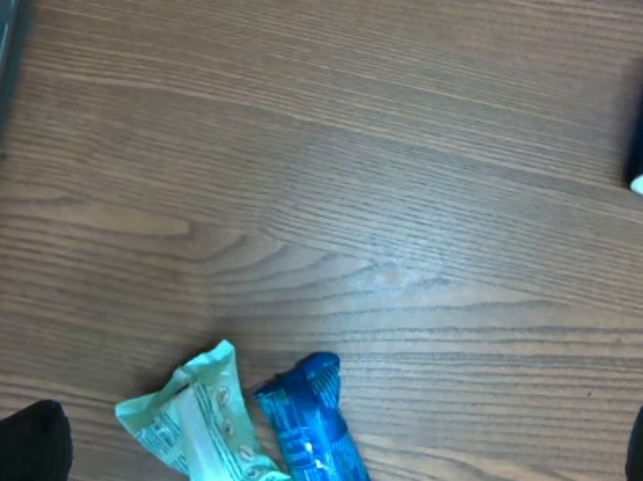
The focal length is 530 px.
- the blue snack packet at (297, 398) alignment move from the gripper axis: left 2.7 centimeters, then down 16.0 centimeters
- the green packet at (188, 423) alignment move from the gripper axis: left 9.0 centimeters, then down 15.9 centimeters
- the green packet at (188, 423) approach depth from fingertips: 16.3 centimeters
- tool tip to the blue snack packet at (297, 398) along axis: 18.6 centimeters
